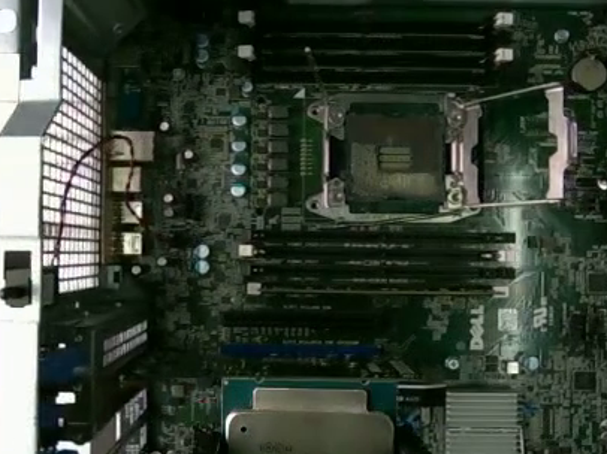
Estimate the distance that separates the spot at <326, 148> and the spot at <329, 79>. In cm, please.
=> 4.2
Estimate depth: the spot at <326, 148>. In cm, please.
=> 34.9
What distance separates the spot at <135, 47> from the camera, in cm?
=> 35.4
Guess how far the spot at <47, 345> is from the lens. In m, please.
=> 0.222
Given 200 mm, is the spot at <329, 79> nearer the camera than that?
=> No
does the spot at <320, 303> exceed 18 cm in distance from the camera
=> Yes
